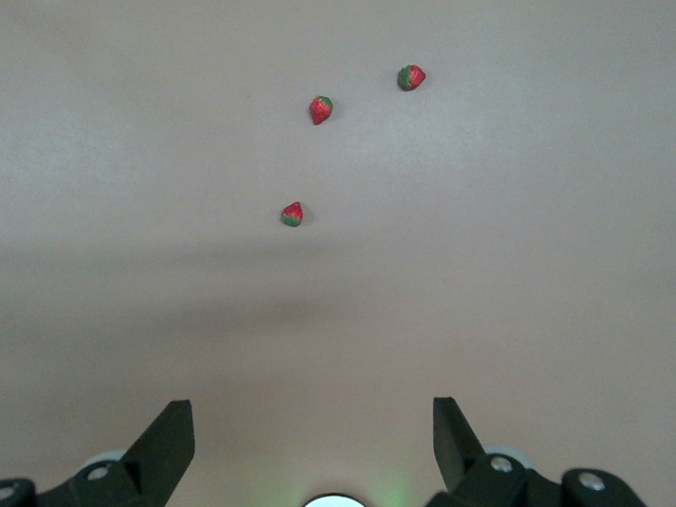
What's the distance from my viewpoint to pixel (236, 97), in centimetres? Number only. 60
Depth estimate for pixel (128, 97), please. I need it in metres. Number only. 0.60
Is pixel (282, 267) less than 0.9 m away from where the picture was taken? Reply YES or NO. YES
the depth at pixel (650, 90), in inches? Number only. 23
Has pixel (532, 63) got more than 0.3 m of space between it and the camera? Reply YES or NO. YES
